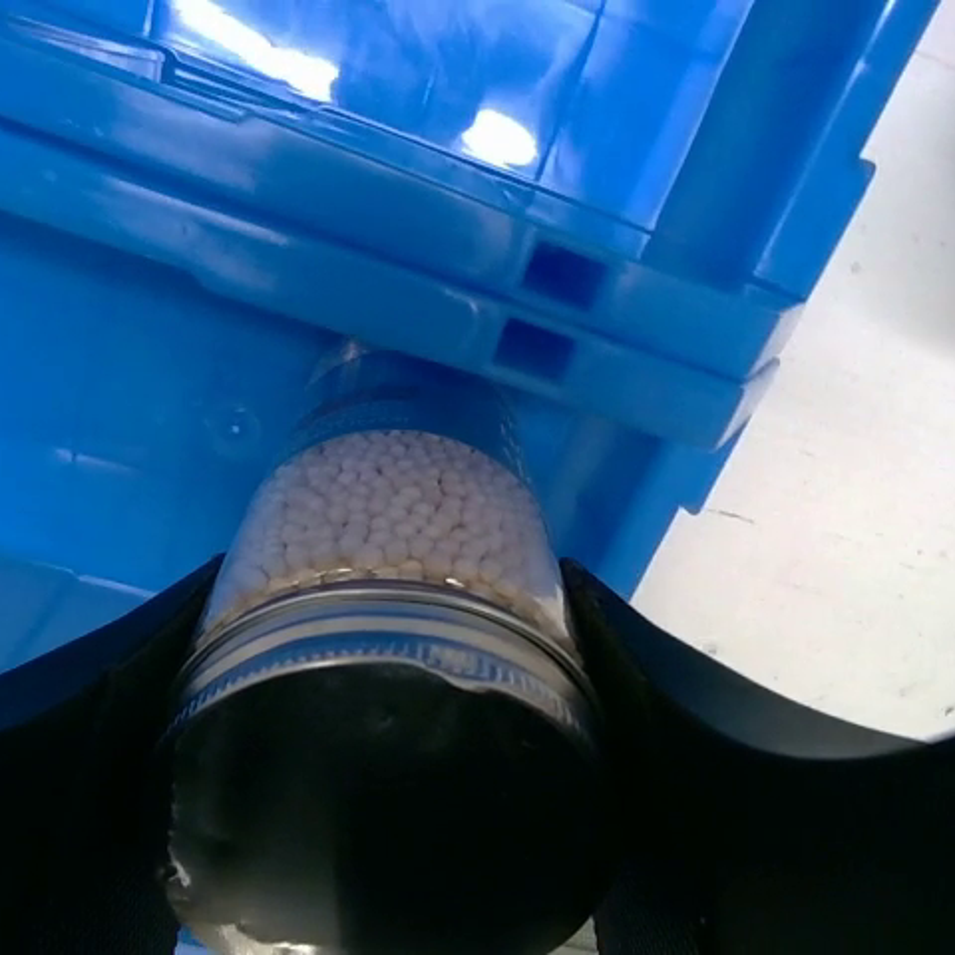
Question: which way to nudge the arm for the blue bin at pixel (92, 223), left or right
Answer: left

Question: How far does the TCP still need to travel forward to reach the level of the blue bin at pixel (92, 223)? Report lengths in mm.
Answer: about 8 mm

